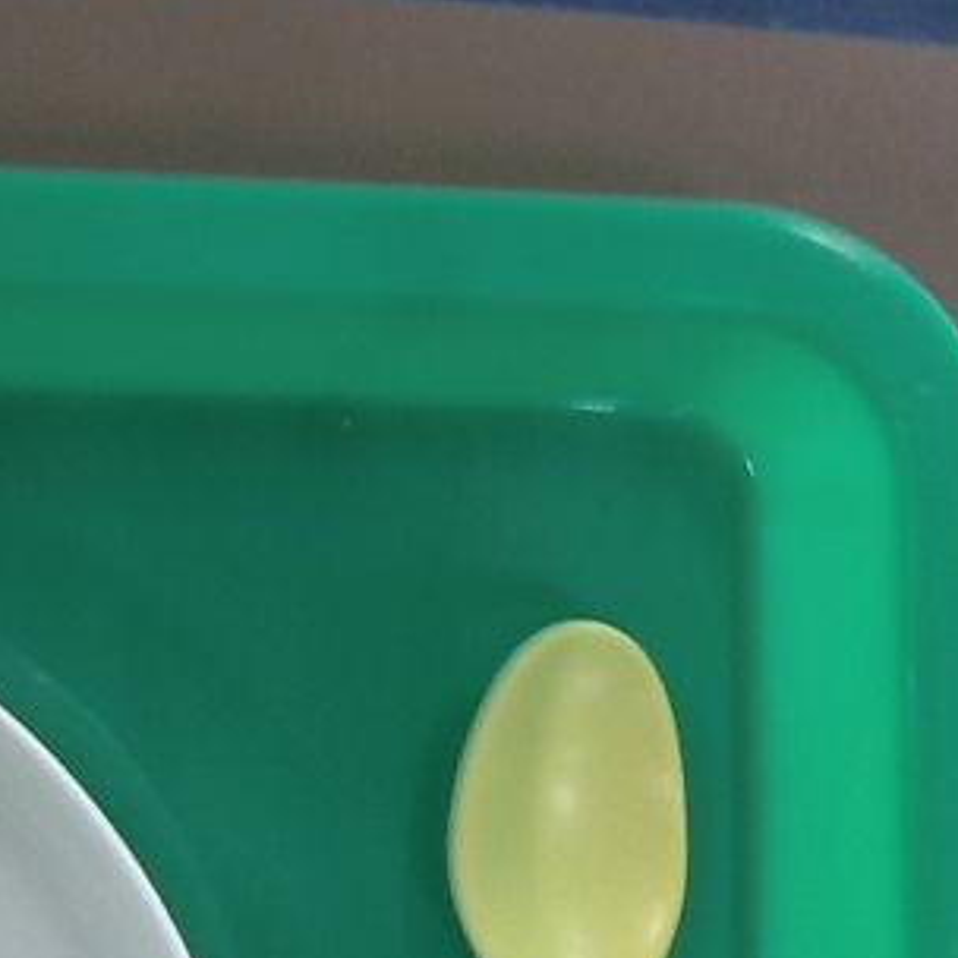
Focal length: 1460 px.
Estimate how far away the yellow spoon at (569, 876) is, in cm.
20.1
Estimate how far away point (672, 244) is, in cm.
18.7
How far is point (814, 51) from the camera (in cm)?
22.7
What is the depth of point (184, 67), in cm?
22.4
